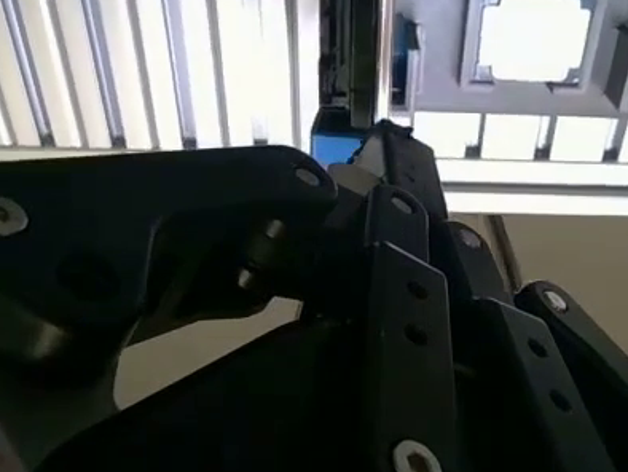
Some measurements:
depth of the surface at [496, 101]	315 millimetres
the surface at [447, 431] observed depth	73 millimetres
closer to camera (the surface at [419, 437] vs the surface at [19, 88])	The surface at [419, 437]
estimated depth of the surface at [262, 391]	77 millimetres
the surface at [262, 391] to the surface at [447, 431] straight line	22 millimetres
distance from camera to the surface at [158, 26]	319 millimetres
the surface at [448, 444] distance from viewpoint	71 millimetres
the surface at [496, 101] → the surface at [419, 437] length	274 millimetres
